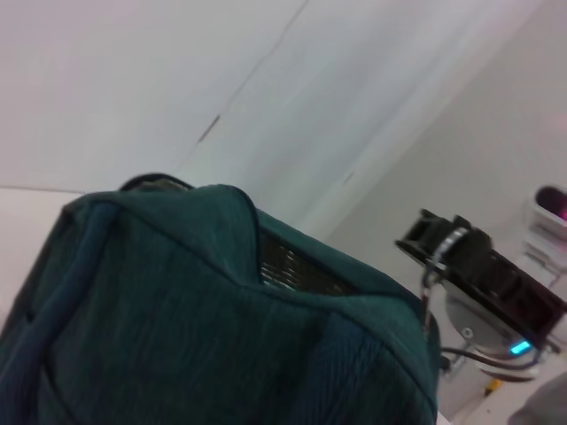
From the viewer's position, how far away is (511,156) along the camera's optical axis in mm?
1689

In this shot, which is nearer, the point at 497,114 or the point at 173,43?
the point at 173,43

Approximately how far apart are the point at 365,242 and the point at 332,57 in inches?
41.41

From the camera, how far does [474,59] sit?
1509 mm

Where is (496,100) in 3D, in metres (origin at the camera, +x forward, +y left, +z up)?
(1.692, -0.679, 0.357)

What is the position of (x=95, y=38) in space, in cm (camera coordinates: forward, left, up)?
(46.3, 15.5, 15.1)

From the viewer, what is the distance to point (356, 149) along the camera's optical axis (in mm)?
1296

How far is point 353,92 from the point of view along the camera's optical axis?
100.1 cm

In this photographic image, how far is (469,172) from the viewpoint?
1722 mm

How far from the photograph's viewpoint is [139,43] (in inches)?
19.94

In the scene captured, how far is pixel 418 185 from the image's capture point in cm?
176.0

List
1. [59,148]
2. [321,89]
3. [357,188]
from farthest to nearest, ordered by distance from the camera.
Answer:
[357,188] → [321,89] → [59,148]

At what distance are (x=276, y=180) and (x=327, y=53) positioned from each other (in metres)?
0.302

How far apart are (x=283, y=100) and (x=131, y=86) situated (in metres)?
0.312

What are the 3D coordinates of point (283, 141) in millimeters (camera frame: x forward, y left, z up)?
(926, -10, 128)

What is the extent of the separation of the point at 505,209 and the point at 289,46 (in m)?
1.228

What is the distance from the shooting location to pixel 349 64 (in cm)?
89.4

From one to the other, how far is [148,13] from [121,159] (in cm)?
18.8

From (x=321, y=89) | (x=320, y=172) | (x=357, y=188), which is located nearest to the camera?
(x=321, y=89)

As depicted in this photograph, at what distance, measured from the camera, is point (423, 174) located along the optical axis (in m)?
1.755

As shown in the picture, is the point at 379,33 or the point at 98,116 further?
the point at 379,33

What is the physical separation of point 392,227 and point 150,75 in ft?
4.420

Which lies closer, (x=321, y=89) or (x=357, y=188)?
(x=321, y=89)
